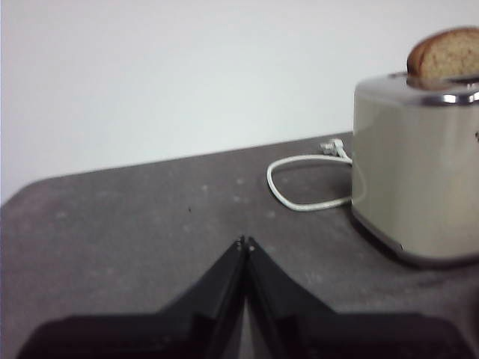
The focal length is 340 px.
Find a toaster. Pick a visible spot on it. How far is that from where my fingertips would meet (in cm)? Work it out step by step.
Where the fingertips would meet: at (244, 248), depth ~ 13.3 cm
Toaster: at (419, 180), depth ~ 31.1 cm
Ahead = object depth - fingertip depth = 31.1 - 13.3 = 17.8 cm
Right of the fingertips ~ 15.9 cm
Down from the fingertips ~ -2.6 cm
Total distance = sqrt(ahead**2 + right**2 + down**2) = sqrt(17.8**2 + 15.9**2 + (-2.6)**2) = 24.0 cm
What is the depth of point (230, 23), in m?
0.703
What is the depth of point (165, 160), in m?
0.784
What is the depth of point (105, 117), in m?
0.724
